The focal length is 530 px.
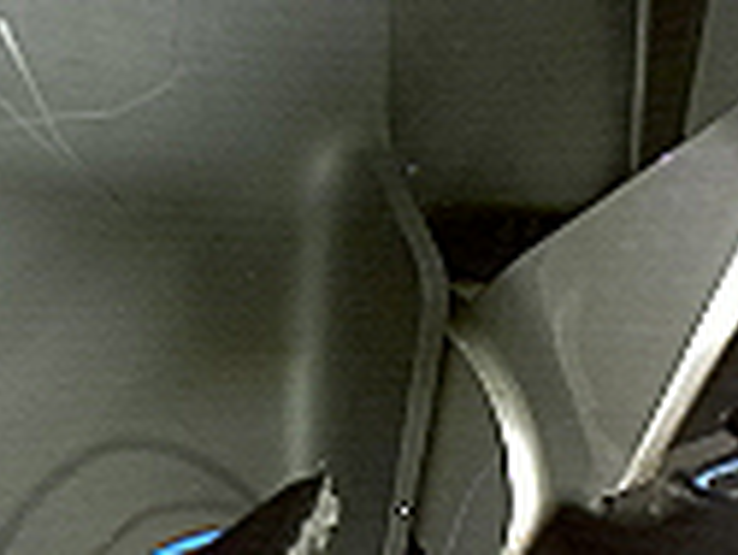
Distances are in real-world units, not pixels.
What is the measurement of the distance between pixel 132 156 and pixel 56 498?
0.123 meters

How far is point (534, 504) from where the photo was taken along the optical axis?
0.565 ft

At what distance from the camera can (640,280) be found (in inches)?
5.67

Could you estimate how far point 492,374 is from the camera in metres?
0.182

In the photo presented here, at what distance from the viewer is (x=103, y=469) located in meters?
0.192

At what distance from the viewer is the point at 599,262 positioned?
6.06 inches

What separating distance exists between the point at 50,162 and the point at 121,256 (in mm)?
35

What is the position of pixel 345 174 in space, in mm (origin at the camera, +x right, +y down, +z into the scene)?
(-9, -38, 199)

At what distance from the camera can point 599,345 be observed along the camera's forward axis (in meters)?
0.152

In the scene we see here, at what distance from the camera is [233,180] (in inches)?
7.32

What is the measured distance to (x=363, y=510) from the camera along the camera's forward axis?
0.742 feet

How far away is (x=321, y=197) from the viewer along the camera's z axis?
20.1 centimetres

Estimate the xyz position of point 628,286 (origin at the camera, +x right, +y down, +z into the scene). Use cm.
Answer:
(7.3, 0.3, 14.7)

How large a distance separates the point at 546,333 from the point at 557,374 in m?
0.014

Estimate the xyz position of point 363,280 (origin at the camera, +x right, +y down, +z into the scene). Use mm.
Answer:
(-2, 1, 203)

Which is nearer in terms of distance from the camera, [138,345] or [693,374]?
[693,374]

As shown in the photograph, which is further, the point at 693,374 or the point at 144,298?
the point at 144,298

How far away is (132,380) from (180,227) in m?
0.058

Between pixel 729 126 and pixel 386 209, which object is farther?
pixel 386 209

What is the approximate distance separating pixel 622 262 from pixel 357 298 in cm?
9.7

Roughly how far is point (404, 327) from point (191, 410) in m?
0.087
